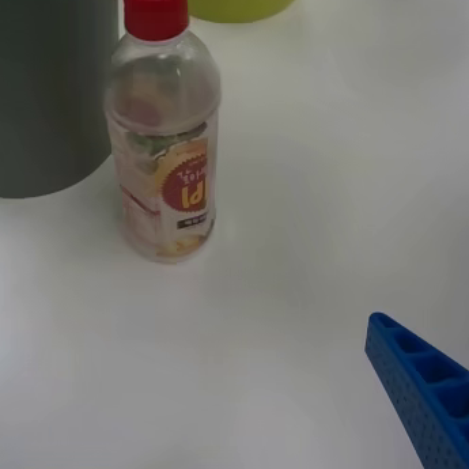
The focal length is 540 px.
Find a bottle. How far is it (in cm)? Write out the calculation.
Pixel: (162, 101)
Edges: (106, 111), (216, 116)
Size in the image = sqrt((216 - 106)**2 + (116 - 111)**2) = 110 px
Real size ~ 6.0 cm
Depth = focal length * real size / size in the image = 540 * 6.0 / 110 = 29.5 cm
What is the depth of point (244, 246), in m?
0.398
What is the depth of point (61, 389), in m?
0.340
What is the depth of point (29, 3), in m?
0.291
